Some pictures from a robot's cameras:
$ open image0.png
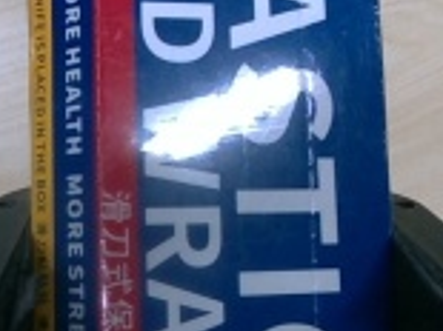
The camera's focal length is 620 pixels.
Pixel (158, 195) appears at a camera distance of 3.1 inches.
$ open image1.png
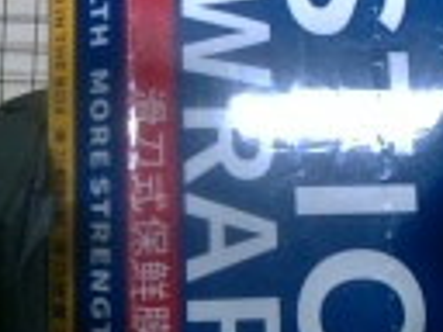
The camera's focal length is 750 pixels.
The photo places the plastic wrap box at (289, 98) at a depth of 3.3 inches.
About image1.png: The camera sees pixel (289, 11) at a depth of 3.3 inches.
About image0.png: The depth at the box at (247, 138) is 3.3 inches.
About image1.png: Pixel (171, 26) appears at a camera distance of 3.2 inches.
